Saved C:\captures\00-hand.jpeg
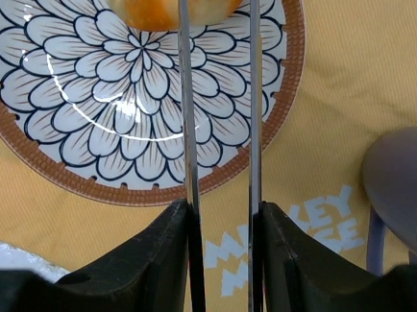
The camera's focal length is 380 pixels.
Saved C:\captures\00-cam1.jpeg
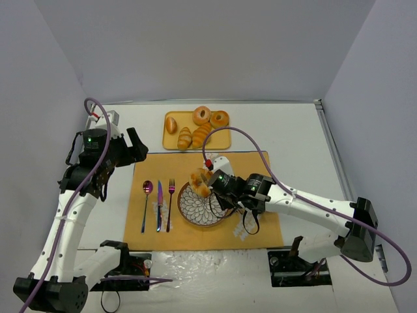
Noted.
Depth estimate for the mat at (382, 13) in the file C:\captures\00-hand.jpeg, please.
The camera sees the mat at (382, 13) in the file C:\captures\00-hand.jpeg at a depth of 256 mm.

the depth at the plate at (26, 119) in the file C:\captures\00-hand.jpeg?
The picture puts the plate at (26, 119) in the file C:\captures\00-hand.jpeg at a depth of 247 mm.

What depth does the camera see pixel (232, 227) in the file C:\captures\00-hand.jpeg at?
Looking through the camera, pixel (232, 227) in the file C:\captures\00-hand.jpeg is about 292 mm away.

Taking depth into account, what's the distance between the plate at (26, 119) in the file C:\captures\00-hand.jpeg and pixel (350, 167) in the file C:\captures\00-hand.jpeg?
A string stretched from the plate at (26, 119) in the file C:\captures\00-hand.jpeg to pixel (350, 167) in the file C:\captures\00-hand.jpeg would measure 229 mm.

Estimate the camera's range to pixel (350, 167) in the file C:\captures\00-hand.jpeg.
The distance between the lens and pixel (350, 167) in the file C:\captures\00-hand.jpeg is 281 mm.

